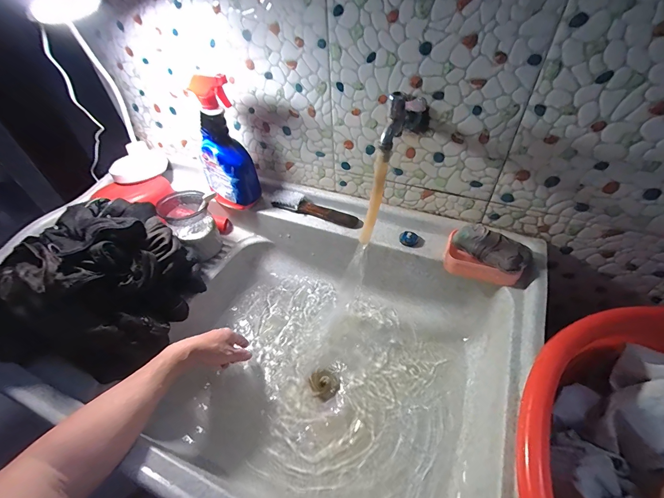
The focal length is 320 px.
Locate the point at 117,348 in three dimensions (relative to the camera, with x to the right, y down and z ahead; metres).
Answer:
(-0.339, 0.158, 0.510)

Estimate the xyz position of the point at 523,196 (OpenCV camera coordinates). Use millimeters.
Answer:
(323, -88, 541)

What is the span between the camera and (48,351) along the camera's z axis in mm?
515

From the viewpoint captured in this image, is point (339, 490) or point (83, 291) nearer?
point (83, 291)

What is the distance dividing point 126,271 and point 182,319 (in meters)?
0.139

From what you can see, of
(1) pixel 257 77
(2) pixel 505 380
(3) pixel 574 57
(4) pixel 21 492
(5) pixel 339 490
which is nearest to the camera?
(4) pixel 21 492

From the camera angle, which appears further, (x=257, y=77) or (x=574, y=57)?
(x=257, y=77)

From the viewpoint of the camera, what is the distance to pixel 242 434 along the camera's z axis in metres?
0.567

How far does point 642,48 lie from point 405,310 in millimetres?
532

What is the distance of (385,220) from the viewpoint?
0.666 meters

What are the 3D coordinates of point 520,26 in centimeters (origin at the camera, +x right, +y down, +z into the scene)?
(22.8, -26.9, 39.0)

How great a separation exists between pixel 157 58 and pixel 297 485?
81.8 cm

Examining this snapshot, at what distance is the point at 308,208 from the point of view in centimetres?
70.7

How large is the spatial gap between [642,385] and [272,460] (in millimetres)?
558

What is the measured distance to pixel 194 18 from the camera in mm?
549

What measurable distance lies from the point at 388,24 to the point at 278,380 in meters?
0.620

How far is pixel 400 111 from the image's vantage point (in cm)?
46.2

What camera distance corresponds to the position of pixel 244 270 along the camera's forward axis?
763 millimetres

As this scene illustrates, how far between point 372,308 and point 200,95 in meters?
0.541

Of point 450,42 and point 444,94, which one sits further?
point 444,94

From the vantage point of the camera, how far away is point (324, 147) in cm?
63.2

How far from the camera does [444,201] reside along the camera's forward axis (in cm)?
61.2

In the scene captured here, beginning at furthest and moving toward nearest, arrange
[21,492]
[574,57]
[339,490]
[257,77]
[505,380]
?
[257,77], [339,490], [505,380], [574,57], [21,492]
